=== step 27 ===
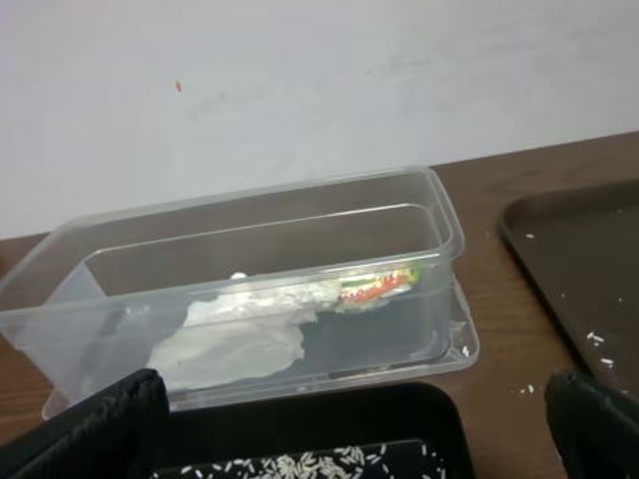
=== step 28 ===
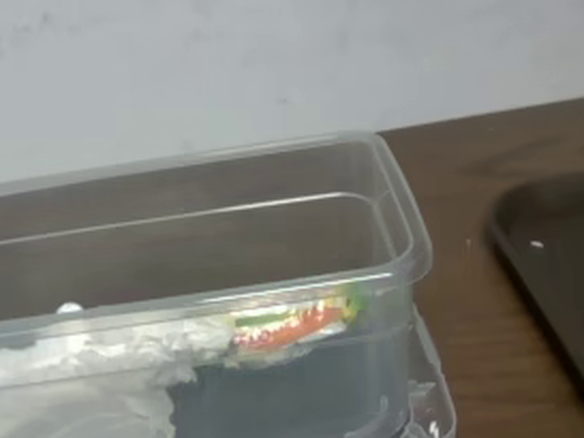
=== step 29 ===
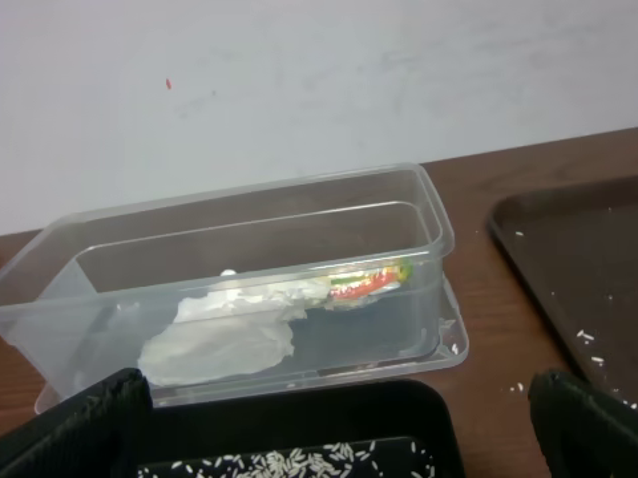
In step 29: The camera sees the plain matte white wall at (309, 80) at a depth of 56 cm.
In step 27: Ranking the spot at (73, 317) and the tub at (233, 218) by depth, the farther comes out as the tub at (233, 218).
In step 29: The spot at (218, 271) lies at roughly 42 cm from the camera.
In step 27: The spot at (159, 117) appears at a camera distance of 59 cm.
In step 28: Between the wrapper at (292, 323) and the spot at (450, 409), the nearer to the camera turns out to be the wrapper at (292, 323).
